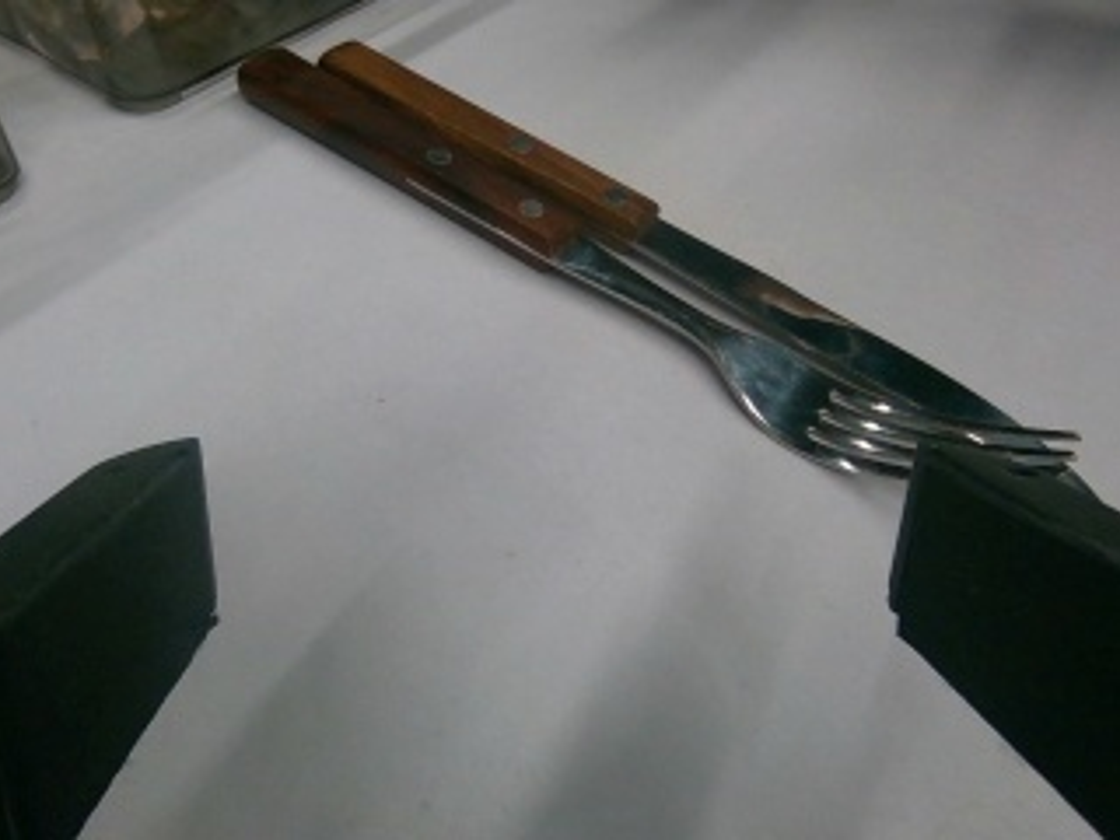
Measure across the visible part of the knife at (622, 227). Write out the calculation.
True size ≈ 18.2 cm
Opposite edges: (320, 59), (996, 436)
Apparent size = √((996 - 320)² + (436 - 59)²) = 774 px
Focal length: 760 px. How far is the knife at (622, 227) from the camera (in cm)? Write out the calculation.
Depth = focal length · true size / apparent size = 760 · 18.2 / 774 = 17.9 cm
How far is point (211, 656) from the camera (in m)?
0.117
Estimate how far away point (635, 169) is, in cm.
20.3
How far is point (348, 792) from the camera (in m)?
0.108
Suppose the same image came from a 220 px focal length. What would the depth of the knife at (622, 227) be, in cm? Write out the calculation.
Depth = focal length · true size / apparent size = 220 · 18.2 / 774 = 5.2 cm
